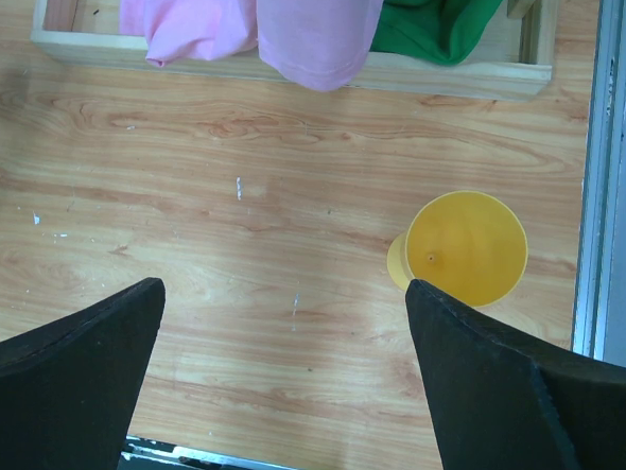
How far is the spot at (553, 263) from me, looking through this camera? -> About 0.446 meters
How long would a straight line from the spot at (369, 134) to the spot at (540, 299) be? -> About 0.258 meters
So how far away from us is the spot at (540, 299) in this picture? -> About 0.443 meters
Depth estimate for the spot at (369, 134), please. -> About 0.474 meters
Tell me the distance from the viewpoint to the spot at (573, 127). -> About 0.460 meters
